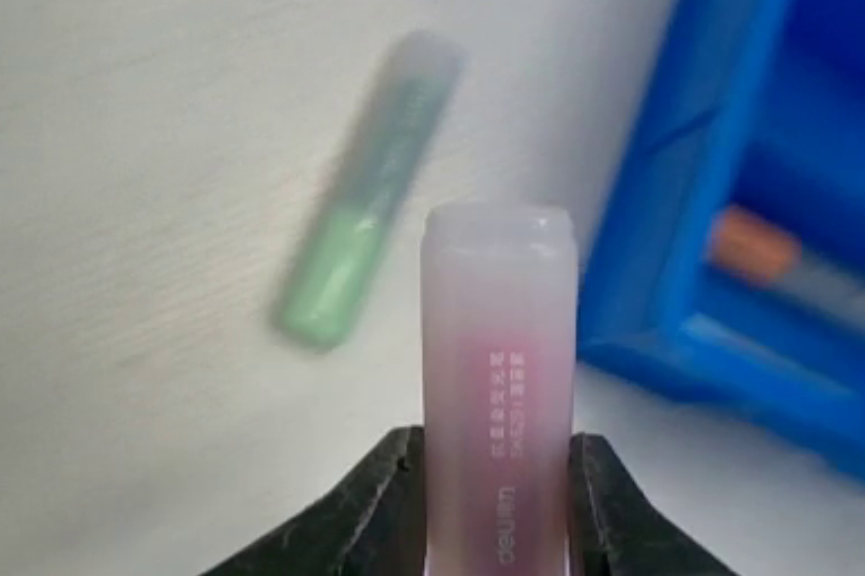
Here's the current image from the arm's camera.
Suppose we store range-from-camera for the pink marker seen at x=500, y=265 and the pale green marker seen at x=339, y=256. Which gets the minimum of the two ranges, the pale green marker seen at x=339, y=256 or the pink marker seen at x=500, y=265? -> The pink marker
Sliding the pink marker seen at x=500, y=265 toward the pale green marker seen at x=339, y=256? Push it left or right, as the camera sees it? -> Left
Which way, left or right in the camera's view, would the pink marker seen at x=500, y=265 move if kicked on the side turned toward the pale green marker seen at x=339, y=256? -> Right
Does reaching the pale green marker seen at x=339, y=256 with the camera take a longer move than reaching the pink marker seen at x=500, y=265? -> Yes
